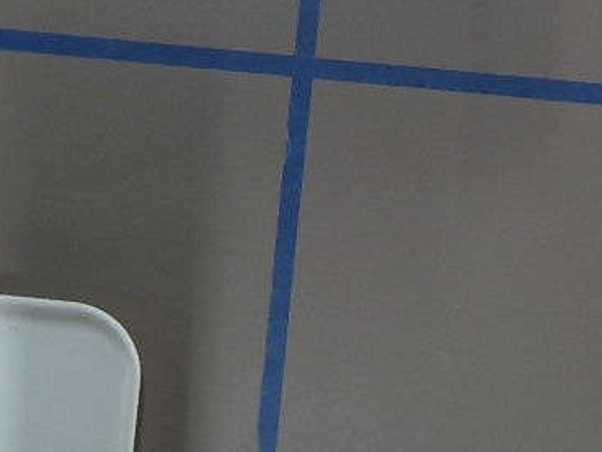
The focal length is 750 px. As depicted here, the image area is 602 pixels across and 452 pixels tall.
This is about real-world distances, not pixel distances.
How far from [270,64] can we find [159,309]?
0.431 ft

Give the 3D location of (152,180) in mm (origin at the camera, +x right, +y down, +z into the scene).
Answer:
(-73, -22, 368)

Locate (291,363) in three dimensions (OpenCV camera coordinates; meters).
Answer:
(-0.005, 0.067, 0.369)

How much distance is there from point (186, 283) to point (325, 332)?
72mm

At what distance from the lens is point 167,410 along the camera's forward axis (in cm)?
36.9

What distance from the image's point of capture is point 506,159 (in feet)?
1.207

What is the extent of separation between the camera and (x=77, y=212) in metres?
0.369

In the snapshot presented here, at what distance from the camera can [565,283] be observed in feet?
1.208

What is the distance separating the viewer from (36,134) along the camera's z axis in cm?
36.8

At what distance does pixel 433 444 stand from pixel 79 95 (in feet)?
0.799

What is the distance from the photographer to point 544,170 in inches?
14.49

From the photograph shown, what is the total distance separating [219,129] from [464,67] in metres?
0.123

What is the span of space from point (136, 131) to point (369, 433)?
0.187m

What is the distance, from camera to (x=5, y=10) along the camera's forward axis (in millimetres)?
368

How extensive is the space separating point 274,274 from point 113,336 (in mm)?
83

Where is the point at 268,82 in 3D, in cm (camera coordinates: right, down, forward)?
(-1.6, -7.0, 36.8)

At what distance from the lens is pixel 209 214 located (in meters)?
0.368

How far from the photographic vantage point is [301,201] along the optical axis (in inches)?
14.50
